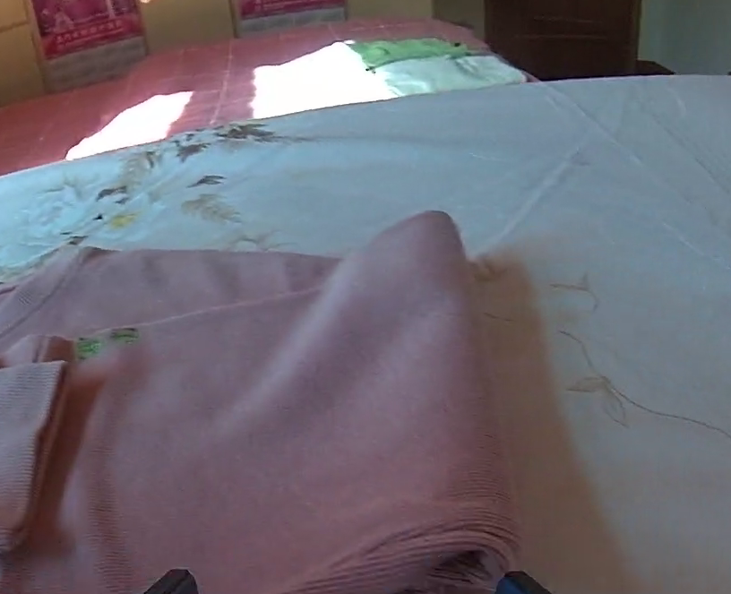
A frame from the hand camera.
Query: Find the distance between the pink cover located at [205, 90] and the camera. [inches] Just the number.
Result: 57.7
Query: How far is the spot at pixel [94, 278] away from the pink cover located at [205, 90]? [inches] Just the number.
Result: 48.8
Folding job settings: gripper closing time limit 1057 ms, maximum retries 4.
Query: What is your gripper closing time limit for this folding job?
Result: The gripper closing time limit is 1057 ms.
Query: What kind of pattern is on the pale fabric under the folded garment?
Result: Leaves, flowers and thin stems
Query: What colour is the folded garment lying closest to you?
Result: The folded garment is a dusty pink.
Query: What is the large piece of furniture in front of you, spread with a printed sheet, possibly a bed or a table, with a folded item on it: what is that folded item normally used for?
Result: It looks like a piece of clothing, which is normally worn on the body.
